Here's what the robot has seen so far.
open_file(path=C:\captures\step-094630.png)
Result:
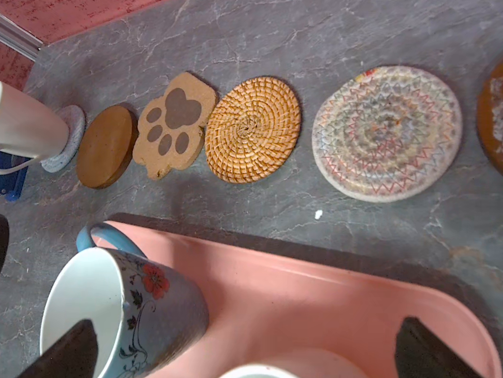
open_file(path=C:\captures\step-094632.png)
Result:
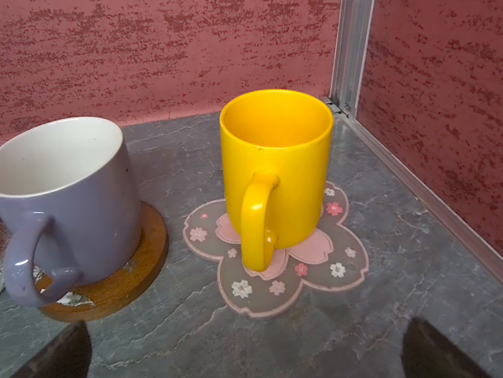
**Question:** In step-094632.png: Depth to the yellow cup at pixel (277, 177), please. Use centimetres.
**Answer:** 20.5

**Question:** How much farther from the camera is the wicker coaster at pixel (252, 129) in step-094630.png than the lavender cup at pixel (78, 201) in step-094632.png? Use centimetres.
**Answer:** 12.3

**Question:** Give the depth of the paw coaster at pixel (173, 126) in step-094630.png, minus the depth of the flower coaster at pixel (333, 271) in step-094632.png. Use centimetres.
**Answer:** 12.9

